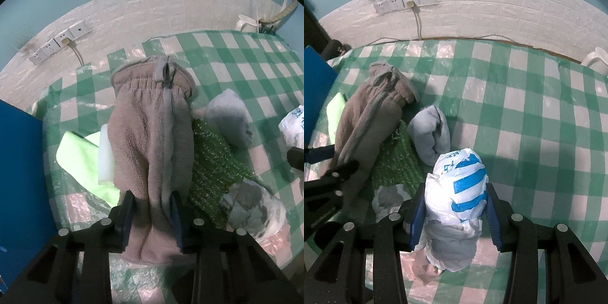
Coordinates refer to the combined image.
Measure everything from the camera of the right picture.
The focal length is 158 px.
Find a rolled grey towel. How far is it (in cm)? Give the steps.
Pixel: (432, 133)
Edges: (413, 144), (448, 128)
Apparent span = √((448 - 413)² + (144 - 128)²) = 38 px
True span ≈ 4.2 cm
Depth = focal length · true span / apparent span = 158 · 4.2 / 38 = 17.5 cm
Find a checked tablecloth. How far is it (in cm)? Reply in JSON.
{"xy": [538, 125], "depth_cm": 19.4}
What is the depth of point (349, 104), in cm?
16.7
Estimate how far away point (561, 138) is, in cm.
18.5
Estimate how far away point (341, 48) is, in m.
0.683
